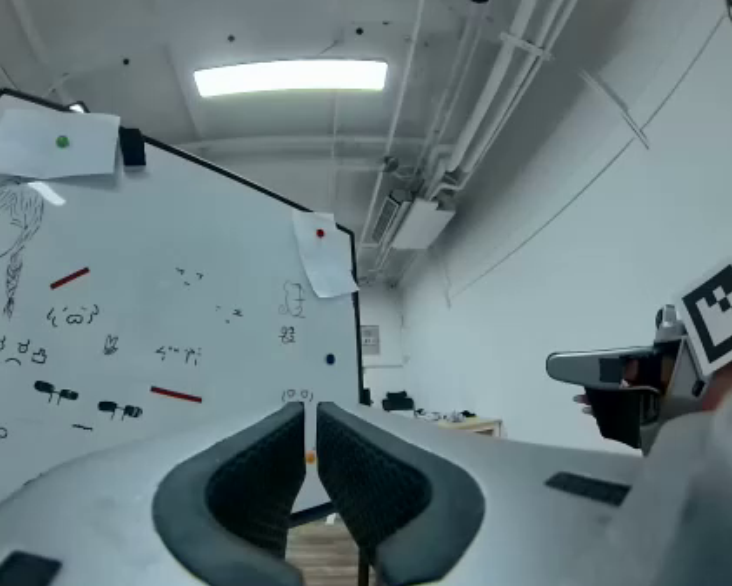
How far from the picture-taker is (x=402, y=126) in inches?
96.89

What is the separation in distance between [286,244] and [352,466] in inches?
27.87

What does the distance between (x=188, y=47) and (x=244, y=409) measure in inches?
103.67

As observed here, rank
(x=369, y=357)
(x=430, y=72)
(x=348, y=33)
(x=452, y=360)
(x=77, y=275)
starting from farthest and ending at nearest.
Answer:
(x=369, y=357) > (x=452, y=360) > (x=430, y=72) > (x=348, y=33) > (x=77, y=275)

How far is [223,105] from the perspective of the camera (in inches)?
72.80

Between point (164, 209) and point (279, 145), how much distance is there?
231.3 centimetres

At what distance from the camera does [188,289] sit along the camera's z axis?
1.558 ft

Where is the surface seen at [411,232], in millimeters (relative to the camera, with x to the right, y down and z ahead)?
(566, -738, 3223)

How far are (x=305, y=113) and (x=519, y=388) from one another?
3.18 metres

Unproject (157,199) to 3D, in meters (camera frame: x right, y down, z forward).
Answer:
(-0.464, -0.214, 0.450)

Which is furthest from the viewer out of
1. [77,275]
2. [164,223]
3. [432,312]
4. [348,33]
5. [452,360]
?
[432,312]

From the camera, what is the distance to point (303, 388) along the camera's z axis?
0.65m

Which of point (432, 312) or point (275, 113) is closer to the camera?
point (275, 113)

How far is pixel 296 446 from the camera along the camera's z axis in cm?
9.6

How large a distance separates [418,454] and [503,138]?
10.017 feet

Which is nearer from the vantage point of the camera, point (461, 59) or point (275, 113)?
point (461, 59)

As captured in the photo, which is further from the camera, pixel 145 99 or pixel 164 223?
pixel 145 99

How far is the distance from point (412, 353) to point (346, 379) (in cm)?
386.1

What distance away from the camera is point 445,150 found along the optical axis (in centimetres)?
218.7

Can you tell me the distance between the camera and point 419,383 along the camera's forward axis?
412.8 cm

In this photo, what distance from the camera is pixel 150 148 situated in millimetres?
450

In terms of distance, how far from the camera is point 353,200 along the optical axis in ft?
11.11

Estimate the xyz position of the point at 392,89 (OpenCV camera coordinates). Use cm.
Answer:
(31.2, -177.6, 198.8)
